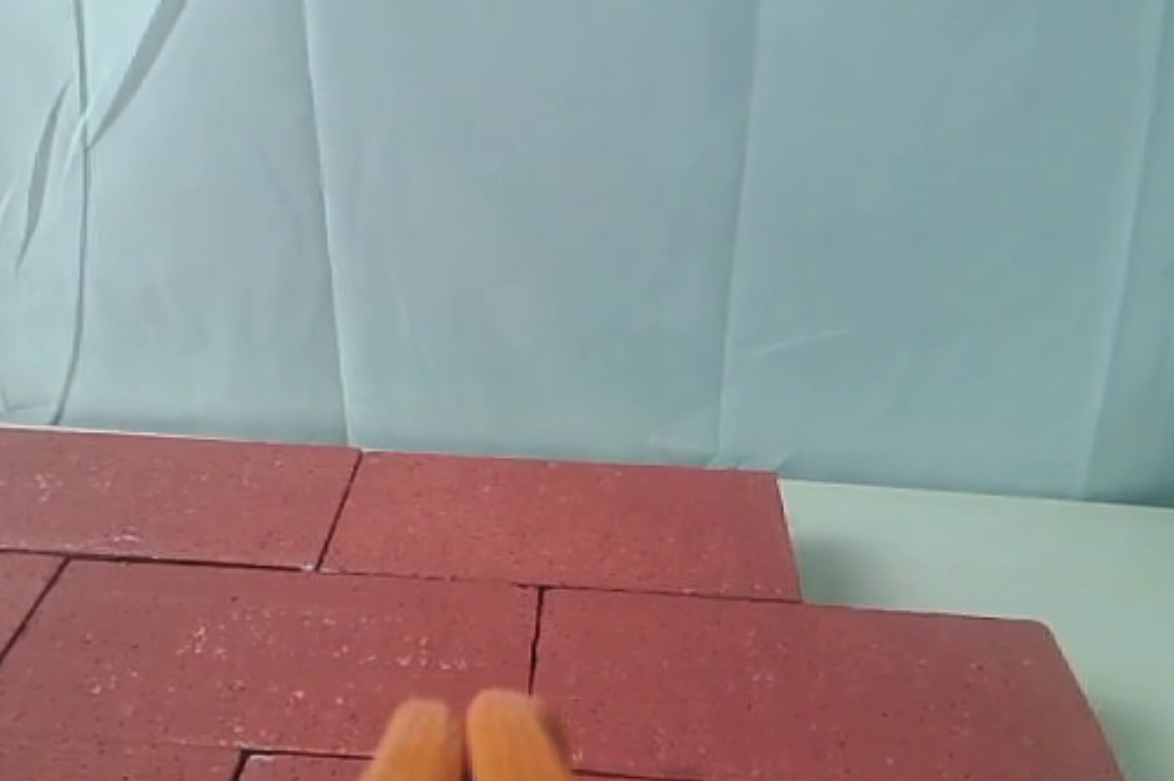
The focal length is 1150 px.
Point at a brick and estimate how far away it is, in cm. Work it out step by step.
Position in the image: (424, 515)
Edge pixels: (345, 510), (786, 536)
Apparent span = √((786 - 345)² + (536 - 510)²) = 442 px
Real span ≈ 23.3 cm
Distance = focal length × real span / apparent span = 1150 × 23.3 / 442 = 60.6 cm
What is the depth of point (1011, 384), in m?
0.700
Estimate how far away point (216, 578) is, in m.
0.570
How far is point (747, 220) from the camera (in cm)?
67.2
